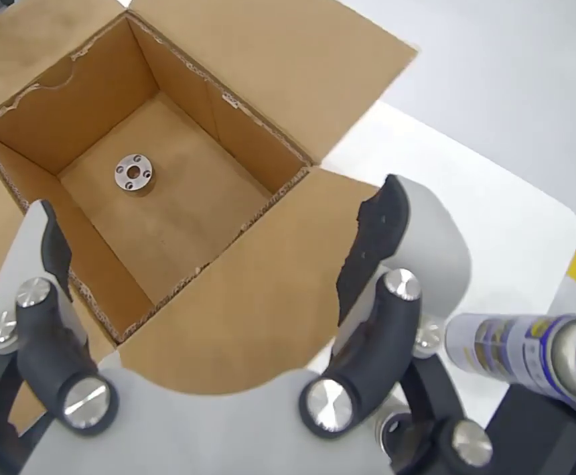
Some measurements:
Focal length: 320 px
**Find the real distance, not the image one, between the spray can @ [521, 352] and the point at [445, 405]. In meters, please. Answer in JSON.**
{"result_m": 0.270}

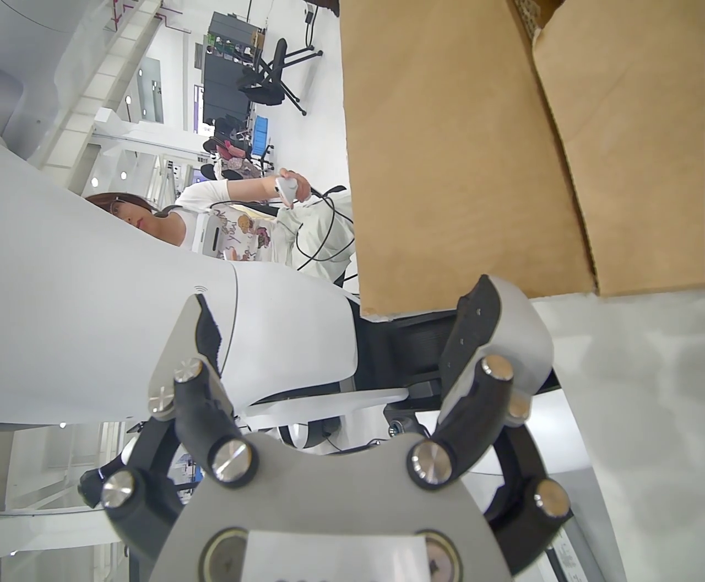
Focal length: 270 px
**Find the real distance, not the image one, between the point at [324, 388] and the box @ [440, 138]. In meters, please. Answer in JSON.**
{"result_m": 0.336}

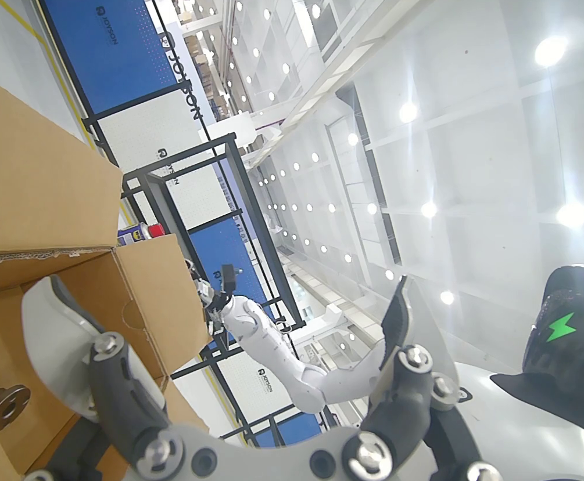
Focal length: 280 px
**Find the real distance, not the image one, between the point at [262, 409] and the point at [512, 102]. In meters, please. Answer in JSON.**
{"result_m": 5.245}

